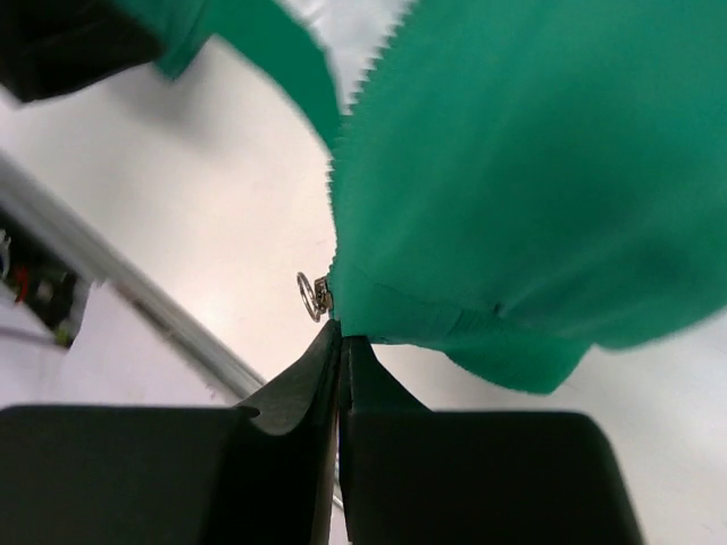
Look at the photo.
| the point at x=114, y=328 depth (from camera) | 42.2 cm |
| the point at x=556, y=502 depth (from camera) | 3.0 cm |
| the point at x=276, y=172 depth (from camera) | 29.4 cm |
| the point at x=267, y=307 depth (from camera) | 33.3 cm |
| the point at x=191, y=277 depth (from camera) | 36.0 cm |
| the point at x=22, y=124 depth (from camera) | 39.9 cm |
